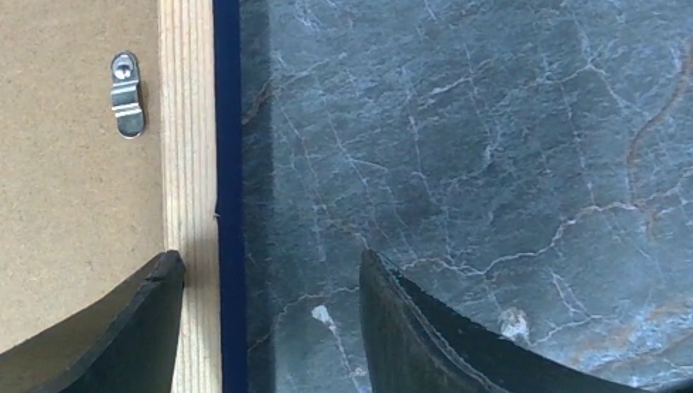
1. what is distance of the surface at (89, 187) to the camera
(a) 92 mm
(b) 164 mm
(b)
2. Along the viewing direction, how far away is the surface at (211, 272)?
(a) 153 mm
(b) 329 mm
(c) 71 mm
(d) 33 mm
(a)
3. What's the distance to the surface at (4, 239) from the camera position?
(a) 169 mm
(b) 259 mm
(a)
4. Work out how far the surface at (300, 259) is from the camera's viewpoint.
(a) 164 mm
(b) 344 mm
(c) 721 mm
(a)
